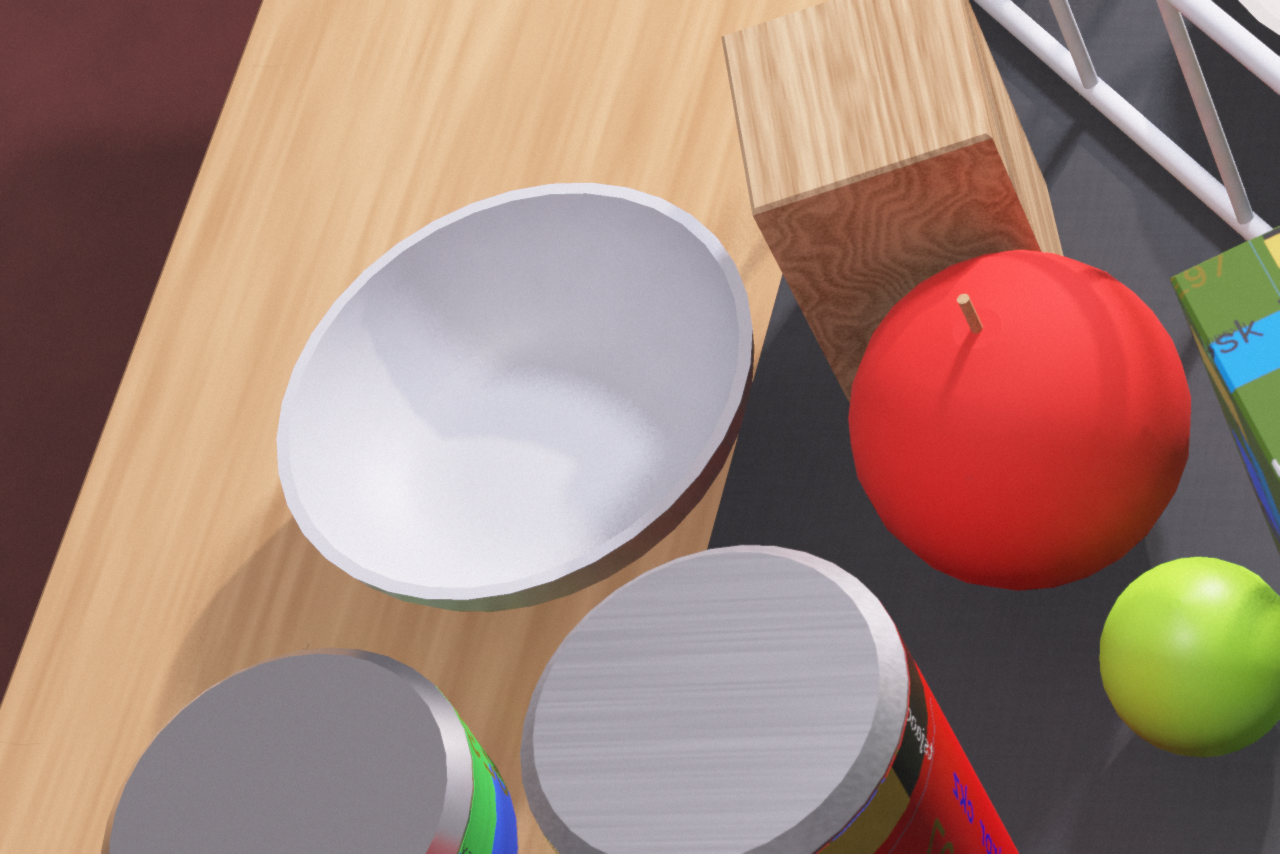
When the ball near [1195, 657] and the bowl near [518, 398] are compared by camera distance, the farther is the bowl.
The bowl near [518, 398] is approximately eleven centimetres in width.
